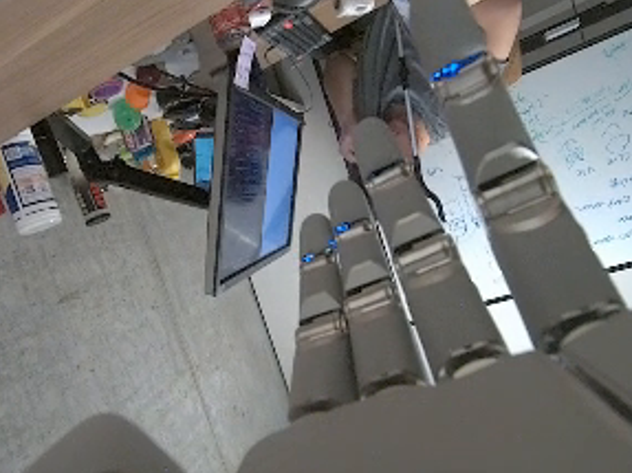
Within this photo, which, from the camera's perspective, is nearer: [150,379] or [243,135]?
[243,135]

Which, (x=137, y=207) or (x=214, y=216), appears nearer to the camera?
(x=214, y=216)

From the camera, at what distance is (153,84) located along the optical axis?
43.16 inches

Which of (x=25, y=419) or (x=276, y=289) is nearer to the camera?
(x=25, y=419)

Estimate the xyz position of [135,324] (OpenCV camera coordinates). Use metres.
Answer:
(-0.665, 0.298, 1.725)

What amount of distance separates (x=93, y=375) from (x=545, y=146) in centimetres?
180.1

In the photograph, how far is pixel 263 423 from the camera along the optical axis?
2.358 meters

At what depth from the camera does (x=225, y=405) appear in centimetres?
209.7

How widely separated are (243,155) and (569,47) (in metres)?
1.522

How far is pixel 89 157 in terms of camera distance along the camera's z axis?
41.50 inches

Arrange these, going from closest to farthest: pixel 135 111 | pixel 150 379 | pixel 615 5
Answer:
pixel 135 111 → pixel 150 379 → pixel 615 5

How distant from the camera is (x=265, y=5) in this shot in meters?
1.028

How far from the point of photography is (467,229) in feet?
6.706

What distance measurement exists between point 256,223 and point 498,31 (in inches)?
31.37

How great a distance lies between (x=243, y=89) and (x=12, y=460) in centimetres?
101.6

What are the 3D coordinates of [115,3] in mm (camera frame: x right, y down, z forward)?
(-226, -239, 543)

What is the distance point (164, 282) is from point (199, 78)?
92.2 centimetres

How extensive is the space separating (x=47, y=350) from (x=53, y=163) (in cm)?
71.6

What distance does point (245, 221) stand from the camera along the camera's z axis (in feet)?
3.375

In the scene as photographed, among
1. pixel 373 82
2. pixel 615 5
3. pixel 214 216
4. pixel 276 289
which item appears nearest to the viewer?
pixel 214 216

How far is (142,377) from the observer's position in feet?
5.472

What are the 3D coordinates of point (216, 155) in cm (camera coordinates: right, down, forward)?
(-17.9, -13.2, 86.2)

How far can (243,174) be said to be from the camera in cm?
98.1
